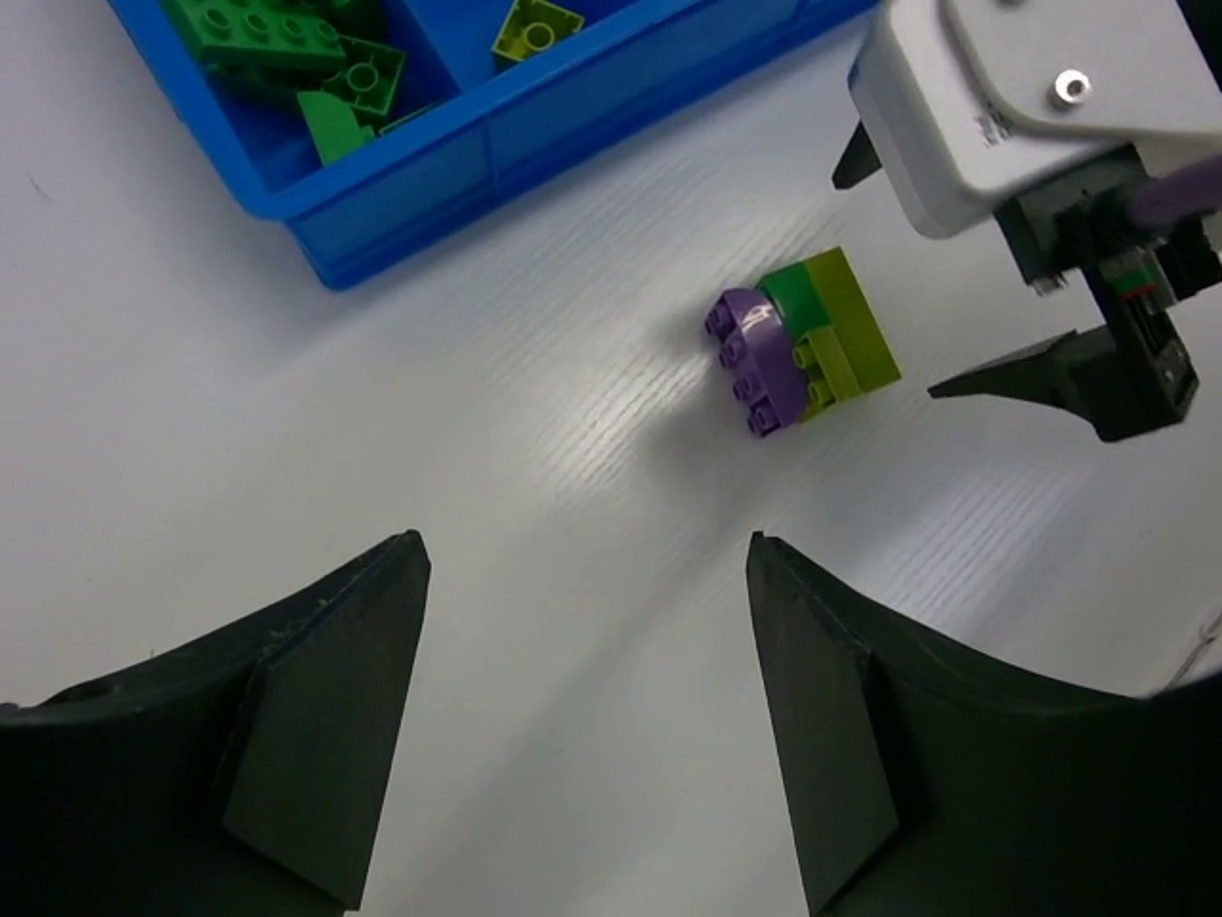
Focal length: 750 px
[request] From the camera's view, the purple lego near [745, 323] is on which side of the green lego near [264, 33]: right or left?
[1] left
[2] right
[reply] 2
[request] If the green lego near [264, 33] and the purple lego near [745, 323] were swept rightward together in the camera's view, which of the purple lego near [745, 323] or the green lego near [264, 33] would be at the back, liable to be bumped from behind?
[1] the purple lego
[2] the green lego
[reply] 2
